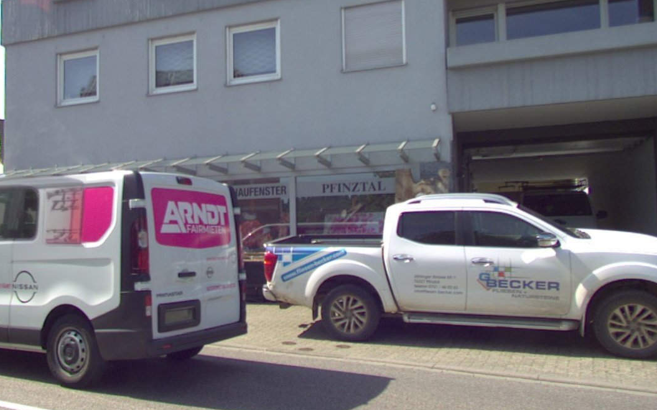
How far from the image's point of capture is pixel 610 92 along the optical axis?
1124cm

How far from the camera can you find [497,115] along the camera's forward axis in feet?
40.0

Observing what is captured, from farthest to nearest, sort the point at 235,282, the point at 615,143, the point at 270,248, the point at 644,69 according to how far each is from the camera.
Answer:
the point at 615,143 → the point at 644,69 → the point at 270,248 → the point at 235,282

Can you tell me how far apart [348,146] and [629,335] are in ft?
20.1

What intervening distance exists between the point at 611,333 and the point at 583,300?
0.42 m

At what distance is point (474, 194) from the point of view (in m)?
9.10

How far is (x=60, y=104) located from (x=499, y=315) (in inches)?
428

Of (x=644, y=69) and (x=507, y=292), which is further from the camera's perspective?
(x=644, y=69)

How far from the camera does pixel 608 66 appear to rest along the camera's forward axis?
37.0 ft

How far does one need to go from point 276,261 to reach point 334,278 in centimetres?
126

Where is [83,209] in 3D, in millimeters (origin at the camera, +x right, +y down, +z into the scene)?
(-2209, 38, 5316)

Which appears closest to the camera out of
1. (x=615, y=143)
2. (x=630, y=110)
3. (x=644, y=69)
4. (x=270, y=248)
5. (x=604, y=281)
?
(x=270, y=248)

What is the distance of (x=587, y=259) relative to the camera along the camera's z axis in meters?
7.50

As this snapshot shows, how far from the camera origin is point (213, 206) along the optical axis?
15.7 ft

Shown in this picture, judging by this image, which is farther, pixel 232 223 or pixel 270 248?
pixel 270 248

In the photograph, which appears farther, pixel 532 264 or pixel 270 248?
pixel 532 264

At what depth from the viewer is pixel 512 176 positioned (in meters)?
22.4

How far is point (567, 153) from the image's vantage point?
1572 centimetres

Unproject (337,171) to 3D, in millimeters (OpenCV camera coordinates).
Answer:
(129, -629, 12207)

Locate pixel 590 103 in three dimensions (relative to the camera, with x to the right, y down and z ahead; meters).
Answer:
(4.37, -1.69, 11.58)

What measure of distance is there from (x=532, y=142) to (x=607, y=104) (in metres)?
2.16

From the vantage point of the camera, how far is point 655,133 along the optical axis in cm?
1334

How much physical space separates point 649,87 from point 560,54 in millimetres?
1430
